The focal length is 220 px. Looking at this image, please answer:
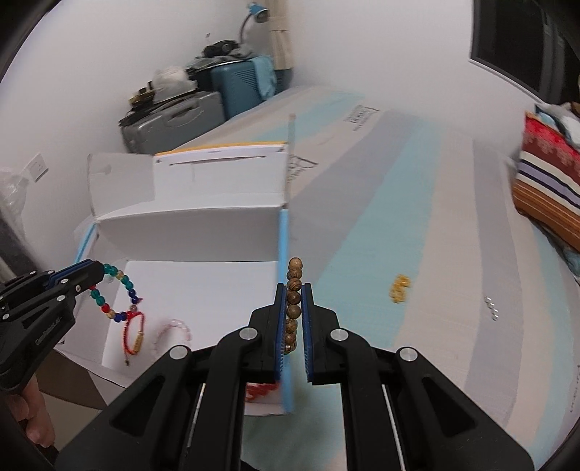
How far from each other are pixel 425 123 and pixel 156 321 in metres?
1.184

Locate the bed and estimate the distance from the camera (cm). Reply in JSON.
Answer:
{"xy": [417, 224], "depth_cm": 43.5}

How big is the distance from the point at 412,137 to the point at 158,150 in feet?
3.282

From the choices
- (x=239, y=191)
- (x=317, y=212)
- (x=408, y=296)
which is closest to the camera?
(x=408, y=296)

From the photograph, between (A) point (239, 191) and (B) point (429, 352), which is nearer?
(B) point (429, 352)

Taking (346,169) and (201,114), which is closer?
(346,169)

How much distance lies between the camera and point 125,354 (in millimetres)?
245

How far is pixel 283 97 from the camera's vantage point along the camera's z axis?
97.7cm

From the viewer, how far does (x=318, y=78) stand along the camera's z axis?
1038 millimetres

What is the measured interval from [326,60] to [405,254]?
1.140 m

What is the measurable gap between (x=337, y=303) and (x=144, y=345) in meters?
0.314

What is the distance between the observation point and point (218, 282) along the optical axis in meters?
0.338

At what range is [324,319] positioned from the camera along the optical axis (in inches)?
3.40

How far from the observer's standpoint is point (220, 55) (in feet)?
2.607

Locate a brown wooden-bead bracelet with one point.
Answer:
(293, 300)

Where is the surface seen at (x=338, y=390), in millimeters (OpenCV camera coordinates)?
(55, 197, 233)

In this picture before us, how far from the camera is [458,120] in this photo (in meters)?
0.767

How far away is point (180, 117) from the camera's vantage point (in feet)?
2.386

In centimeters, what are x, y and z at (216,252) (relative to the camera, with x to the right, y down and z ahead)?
(-12.7, 2.6, 34.2)
